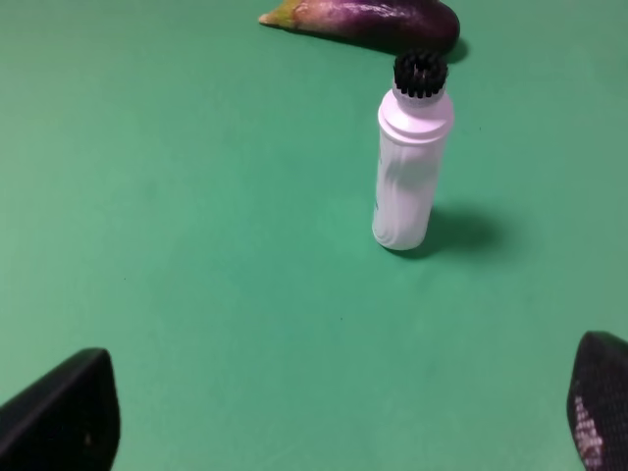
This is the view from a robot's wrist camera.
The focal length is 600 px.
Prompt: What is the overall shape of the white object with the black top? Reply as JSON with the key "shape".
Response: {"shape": "cylindrical"}

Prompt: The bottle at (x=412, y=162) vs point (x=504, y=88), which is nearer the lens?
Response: bottle at (x=412, y=162)

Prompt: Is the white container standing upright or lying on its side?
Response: Standing upright

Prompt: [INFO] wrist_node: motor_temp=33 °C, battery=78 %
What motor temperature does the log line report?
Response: The log line reports a motor temperature of 33 °C.

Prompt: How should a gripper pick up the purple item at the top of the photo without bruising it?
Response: Grip gently around the middle

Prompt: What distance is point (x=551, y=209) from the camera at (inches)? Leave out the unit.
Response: 16.6

